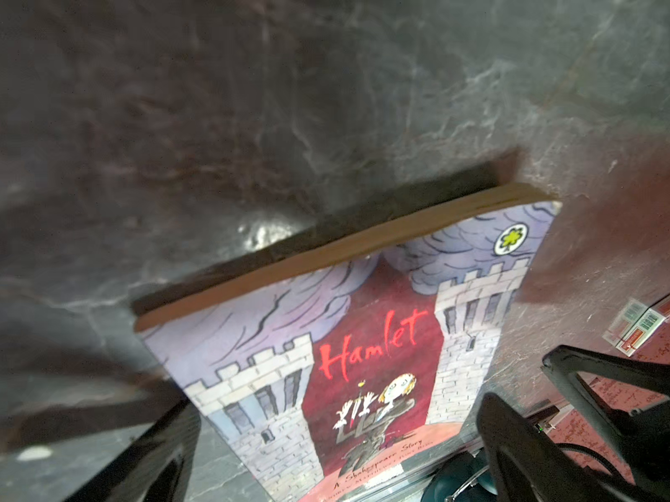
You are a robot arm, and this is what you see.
Please report the distance between the lens and the spot at (120,75). I need it in inches.
Depth: 1.9 in.
Guess how far the spot at (135,398) is from the lens. I need it in inches.
3.3 in or so.
Give the 3D distance separating the spot at (339,326) and the spot at (135,398). I need it in inches.
Somewhere around 2.5 in.
I want the one farther from the camera, the spot at (329,477) or the spot at (339,326).
The spot at (329,477).
How much distance separates the camera from the spot at (604,57)? I need it in inches.
Around 3.7 in.
Could you check if the spot at (606,180) is closer to the camera than 3 in? Reply YES or NO.
NO.
How far does the camera sit from the spot at (167,334)? I need it in inches.
I'd estimate 2.8 in.
